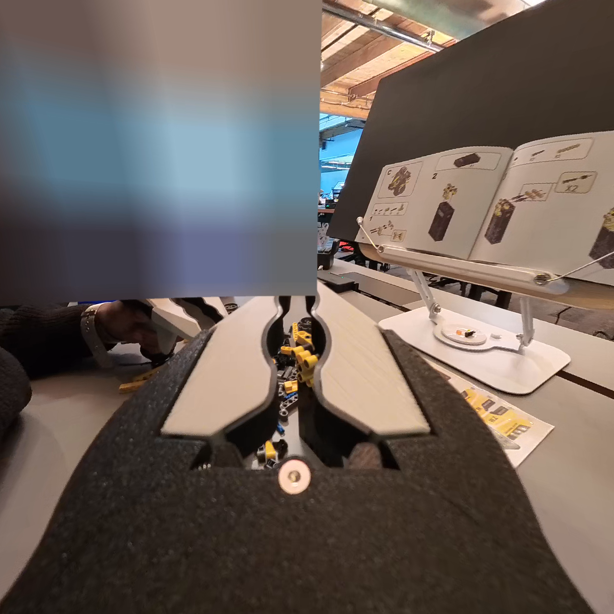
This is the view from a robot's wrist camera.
the surface at (493, 10) or the surface at (569, 92) in front: The surface at (569, 92).
depth at the surface at (411, 76): 0.424m.
camera range to the surface at (595, 417): 0.285m.
farther target (the surface at (26, 391), the surface at (330, 413)): The surface at (26, 391).
dist the surface at (512, 92) to the surface at (26, 391): 0.606m.
the surface at (512, 92) depth from viewpoint: 0.305m.
spatial distance the surface at (411, 76) to the surface at (569, 92): 0.236m.
